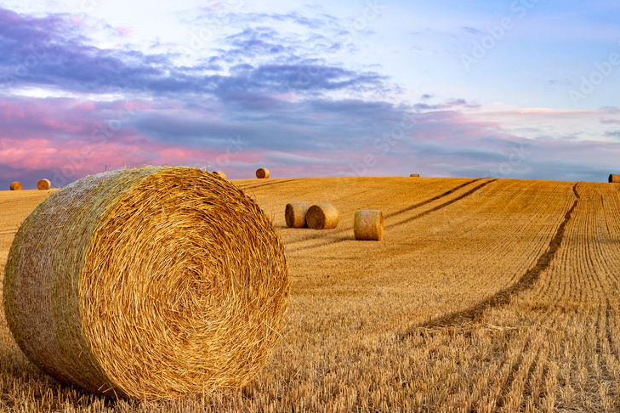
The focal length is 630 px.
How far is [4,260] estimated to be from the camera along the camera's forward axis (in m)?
16.0

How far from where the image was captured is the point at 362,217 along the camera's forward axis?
22.0 metres

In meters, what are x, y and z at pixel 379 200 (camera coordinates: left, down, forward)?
(-3.92, -0.37, 35.84)

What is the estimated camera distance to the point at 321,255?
59.4ft

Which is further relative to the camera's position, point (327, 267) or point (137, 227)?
point (327, 267)

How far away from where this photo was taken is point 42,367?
17.8 feet

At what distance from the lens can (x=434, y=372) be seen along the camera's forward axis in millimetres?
6199

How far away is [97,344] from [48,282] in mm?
687

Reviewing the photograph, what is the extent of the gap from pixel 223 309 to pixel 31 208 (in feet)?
94.8

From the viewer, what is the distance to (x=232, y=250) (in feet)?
19.3

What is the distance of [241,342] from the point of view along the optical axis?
5.88 m

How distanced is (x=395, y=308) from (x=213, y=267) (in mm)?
4819

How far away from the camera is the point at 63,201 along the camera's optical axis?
5505 mm

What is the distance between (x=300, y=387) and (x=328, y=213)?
798 inches

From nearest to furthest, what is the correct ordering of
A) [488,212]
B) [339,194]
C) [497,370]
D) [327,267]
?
[497,370] → [327,267] → [488,212] → [339,194]

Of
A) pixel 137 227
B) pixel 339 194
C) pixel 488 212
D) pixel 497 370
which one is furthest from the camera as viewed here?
pixel 339 194

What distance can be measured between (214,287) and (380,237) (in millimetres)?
16769

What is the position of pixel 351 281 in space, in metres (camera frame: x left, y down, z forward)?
(-0.86, 1.56, 13.19)

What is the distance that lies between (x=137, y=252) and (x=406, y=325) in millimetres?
4544

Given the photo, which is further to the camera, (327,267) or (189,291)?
(327,267)

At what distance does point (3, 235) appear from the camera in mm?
22273

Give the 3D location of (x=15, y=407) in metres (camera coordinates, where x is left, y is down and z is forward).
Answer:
(2.31, 1.58, 4.89)

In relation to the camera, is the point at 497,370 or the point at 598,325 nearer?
the point at 497,370
